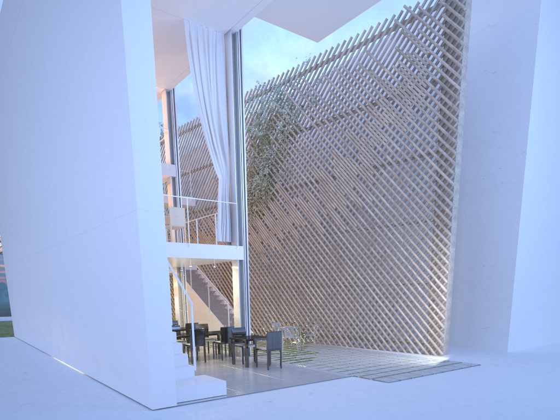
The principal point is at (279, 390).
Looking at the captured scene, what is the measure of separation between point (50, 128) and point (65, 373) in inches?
97.5

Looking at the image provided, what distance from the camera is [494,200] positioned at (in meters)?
5.95

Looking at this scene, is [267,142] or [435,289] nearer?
[435,289]

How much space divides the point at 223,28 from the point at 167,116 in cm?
187

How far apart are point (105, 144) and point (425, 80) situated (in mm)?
4096

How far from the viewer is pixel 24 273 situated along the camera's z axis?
7.11 metres

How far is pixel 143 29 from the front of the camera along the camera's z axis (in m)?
2.83

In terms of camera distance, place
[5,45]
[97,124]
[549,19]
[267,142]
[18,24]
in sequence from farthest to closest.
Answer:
[267,142]
[5,45]
[549,19]
[18,24]
[97,124]

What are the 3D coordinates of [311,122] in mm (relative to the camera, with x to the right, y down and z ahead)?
(474, -3982, 6668)

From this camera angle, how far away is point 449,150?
533 centimetres

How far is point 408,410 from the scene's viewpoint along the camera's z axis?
3201 millimetres

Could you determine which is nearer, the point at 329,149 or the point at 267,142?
the point at 329,149

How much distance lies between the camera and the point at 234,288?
19.0 feet

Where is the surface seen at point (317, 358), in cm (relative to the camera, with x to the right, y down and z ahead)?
(47, -41, 567)

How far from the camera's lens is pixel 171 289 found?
10.5 meters

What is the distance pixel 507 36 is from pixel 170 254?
4.94m

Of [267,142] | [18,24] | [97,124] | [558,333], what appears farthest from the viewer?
[267,142]

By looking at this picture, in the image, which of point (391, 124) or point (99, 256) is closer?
point (99, 256)

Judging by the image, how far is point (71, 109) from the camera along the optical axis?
3855mm

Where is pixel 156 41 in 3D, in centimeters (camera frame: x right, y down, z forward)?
(-146, -413, 532)

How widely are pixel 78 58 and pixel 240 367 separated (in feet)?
9.94

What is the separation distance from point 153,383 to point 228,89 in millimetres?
4040

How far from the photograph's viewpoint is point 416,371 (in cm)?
467
